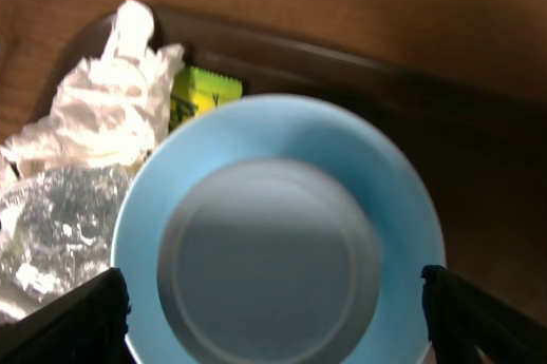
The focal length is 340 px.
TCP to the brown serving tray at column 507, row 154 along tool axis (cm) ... 8
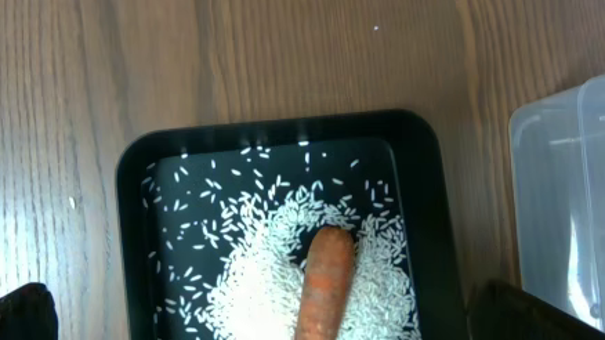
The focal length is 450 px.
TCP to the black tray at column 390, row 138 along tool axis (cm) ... 20
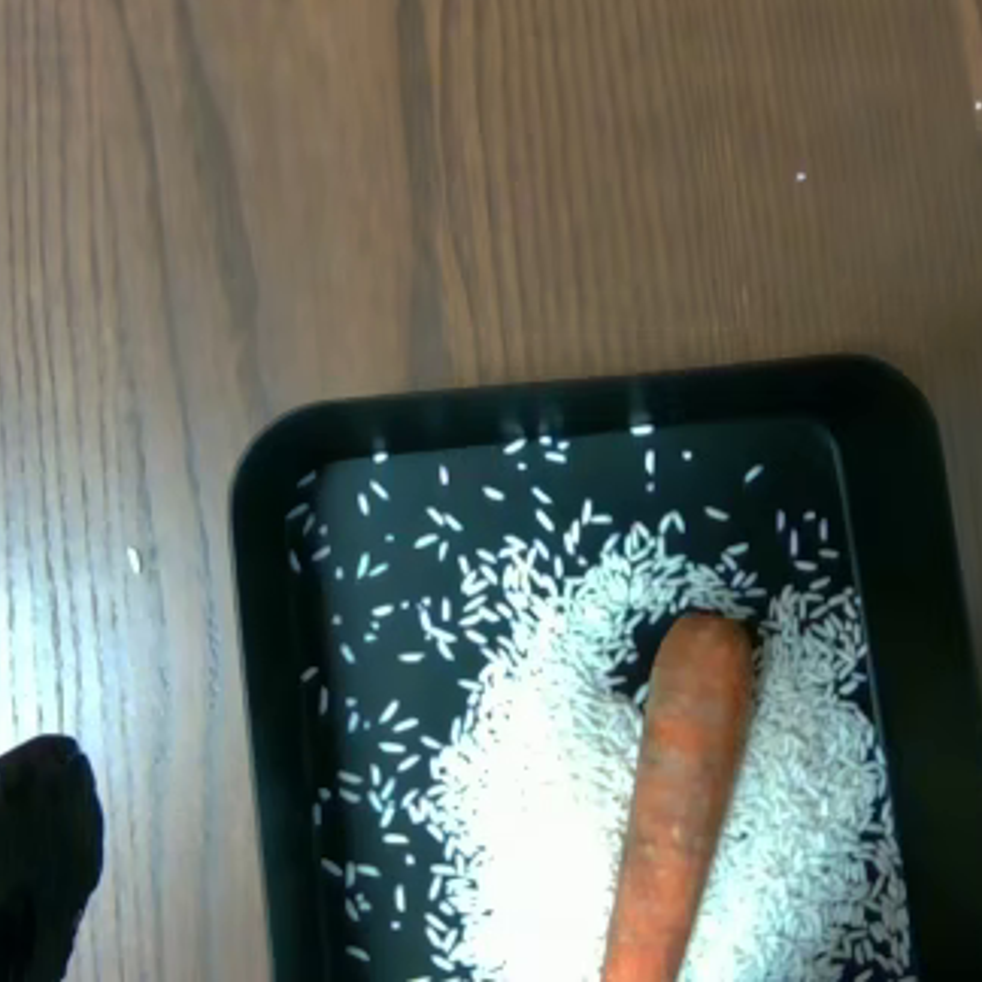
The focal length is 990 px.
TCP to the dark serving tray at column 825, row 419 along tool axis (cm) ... 20
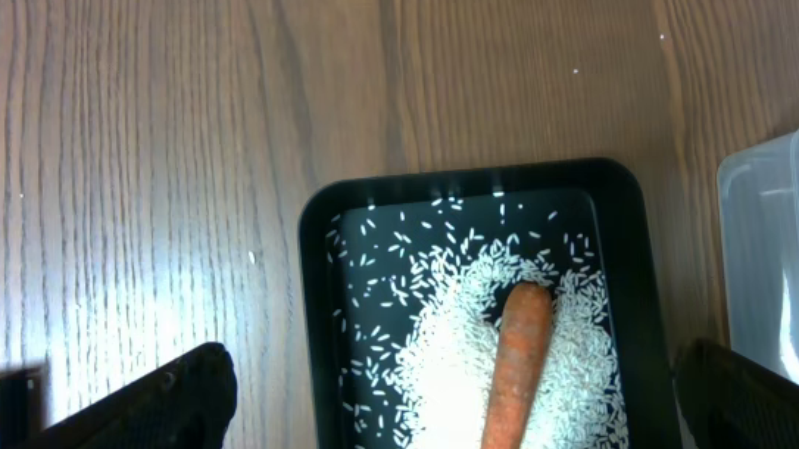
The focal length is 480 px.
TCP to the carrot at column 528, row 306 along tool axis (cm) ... 14
